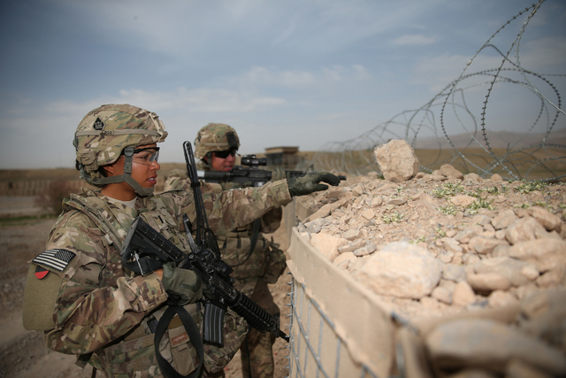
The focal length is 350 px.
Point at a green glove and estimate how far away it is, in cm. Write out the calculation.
Pixel: (311, 182)
Endpoints: (289, 188), (338, 178)
Span in the image = sqrt((338 - 289)^2 + (188 - 178)^2) = 50 px
Real span ≈ 18.3 cm
Depth = focal length * real span / span in the image = 350 * 18.3 / 50 = 128.1 cm
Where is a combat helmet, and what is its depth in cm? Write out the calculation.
Pixel: (115, 142)
Endpoints: (80, 171), (153, 112)
Span in the image = sqrt((153 - 80)^2 + (171 - 112)^2) = 94 px
Real span ≈ 28.0 cm
Depth = focal length * real span / span in the image = 350 * 28.0 / 94 = 104.3 cm
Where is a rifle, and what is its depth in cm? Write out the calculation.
Pixel: (201, 262)
Endpoints: (139, 218), (287, 340)
Span in the image = sqrt((287 - 139)^2 + (340 - 218)^2) = 192 px
Real span ≈ 58.6 cm
Depth = focal length * real span / span in the image = 350 * 58.6 / 192 = 106.8 cm
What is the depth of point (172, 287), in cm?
92.0
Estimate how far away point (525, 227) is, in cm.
65.8
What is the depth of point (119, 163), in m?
1.05
